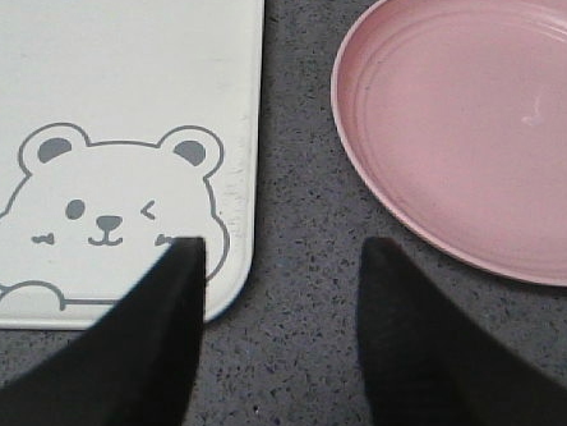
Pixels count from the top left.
Question: Does the pink plate at (514, 114) lie within pixel columns 0 to width / 2?
Answer: no

Question: Compared with the spot now at the image centre, does the tray at (69, 65) slip out of the picture earlier or later when the camera turns right?
Answer: earlier

Question: Suppose a half-photo thumbnail must include the pink plate at (514, 114). Which half, left or right, should it show?
Answer: right

